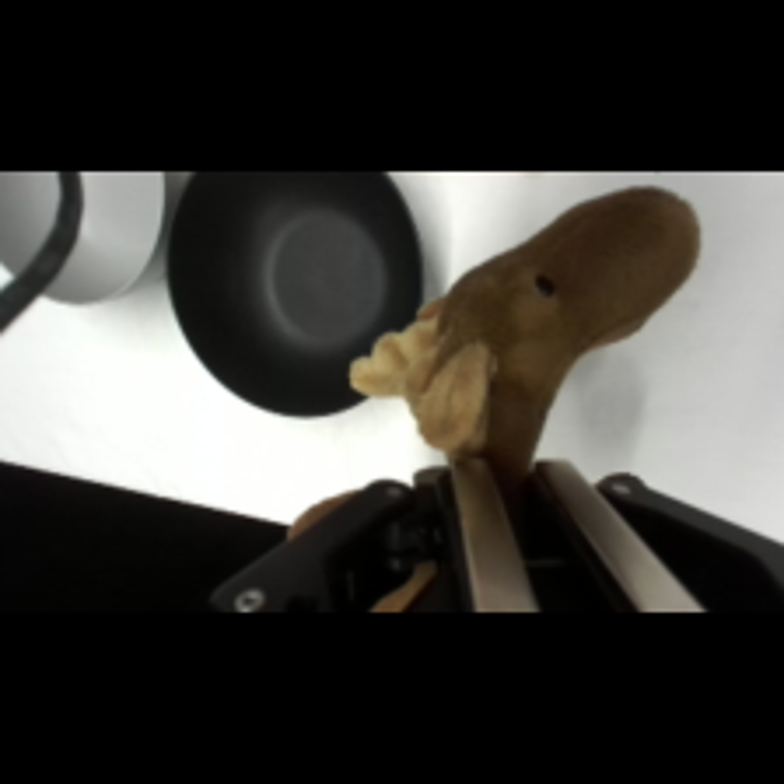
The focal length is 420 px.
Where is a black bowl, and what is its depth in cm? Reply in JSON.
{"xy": [278, 281], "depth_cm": 32.2}
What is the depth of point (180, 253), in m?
0.277
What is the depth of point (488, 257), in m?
0.283
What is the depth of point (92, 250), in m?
0.342
